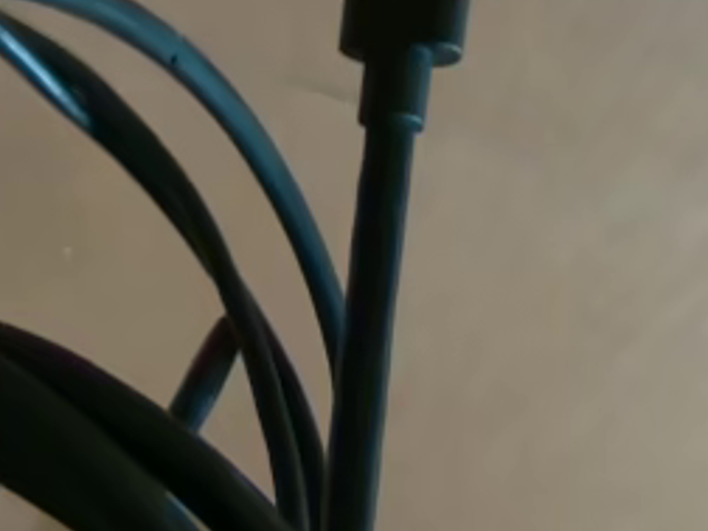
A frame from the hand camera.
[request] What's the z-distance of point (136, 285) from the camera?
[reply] 19.7 inches.
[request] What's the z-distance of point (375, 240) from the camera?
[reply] 3.8 inches.
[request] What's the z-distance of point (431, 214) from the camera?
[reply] 13.9 inches.
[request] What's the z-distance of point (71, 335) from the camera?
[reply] 23.5 inches.
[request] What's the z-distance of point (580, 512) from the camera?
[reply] 22.6 inches.
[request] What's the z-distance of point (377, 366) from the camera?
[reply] 3.8 inches.
